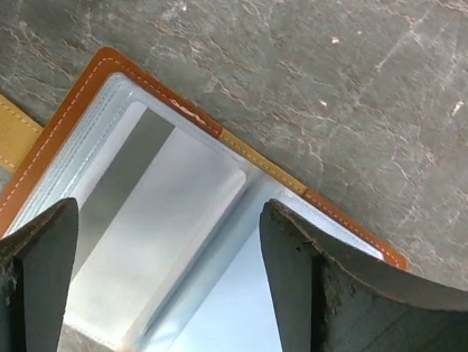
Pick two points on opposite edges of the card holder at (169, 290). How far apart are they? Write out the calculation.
Real size: about 10.5 cm
Edge pixels: (116, 350), (254, 153)
Size in the image = sqrt((254 - 116)^2 + (350 - 153)^2) = 241 px
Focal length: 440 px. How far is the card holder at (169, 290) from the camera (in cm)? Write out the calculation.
Distance from the camera = focal length * real size / size in the image = 440 * 10.5 / 241 = 19.2 cm
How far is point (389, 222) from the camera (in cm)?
19.9
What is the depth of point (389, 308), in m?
0.06
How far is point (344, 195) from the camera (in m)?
0.19
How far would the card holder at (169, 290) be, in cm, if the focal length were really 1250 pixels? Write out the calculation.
Distance from the camera = focal length * real size / size in the image = 1250 * 10.5 / 241 = 54.5 cm
